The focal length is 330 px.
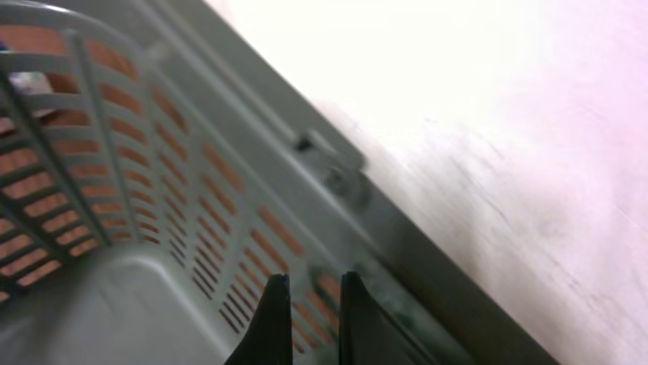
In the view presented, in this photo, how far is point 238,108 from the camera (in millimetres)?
106

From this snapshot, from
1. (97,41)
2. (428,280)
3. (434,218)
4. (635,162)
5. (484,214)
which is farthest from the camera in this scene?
(434,218)

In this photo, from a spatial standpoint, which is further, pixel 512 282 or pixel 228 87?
pixel 512 282

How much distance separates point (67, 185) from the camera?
0.693 ft

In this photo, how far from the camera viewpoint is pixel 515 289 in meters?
0.324

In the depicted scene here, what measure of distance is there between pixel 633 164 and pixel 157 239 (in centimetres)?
35.7

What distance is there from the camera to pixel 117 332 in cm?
26.0

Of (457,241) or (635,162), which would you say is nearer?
(635,162)

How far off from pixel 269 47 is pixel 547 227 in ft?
1.206

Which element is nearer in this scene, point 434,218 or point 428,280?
point 428,280

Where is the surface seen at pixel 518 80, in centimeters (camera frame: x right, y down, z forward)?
(14.8, -7.5, 24.4)

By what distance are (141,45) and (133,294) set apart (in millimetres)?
228

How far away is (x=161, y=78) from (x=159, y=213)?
0.437ft

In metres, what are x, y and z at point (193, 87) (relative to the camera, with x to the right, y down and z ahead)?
(-0.046, -0.033, 0.117)

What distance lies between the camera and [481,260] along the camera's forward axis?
0.335 meters

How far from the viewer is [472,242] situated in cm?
33.5

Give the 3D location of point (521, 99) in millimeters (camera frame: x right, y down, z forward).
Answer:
(153, -62, 248)

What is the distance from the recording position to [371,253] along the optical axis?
0.096 metres

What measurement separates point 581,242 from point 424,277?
24.8 centimetres

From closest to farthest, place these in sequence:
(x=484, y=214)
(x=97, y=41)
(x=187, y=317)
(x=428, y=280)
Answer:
(x=428, y=280)
(x=97, y=41)
(x=187, y=317)
(x=484, y=214)

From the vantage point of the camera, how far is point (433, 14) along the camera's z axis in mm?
268

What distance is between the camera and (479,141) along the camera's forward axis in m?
0.287

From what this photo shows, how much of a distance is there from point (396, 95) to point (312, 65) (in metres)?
0.119
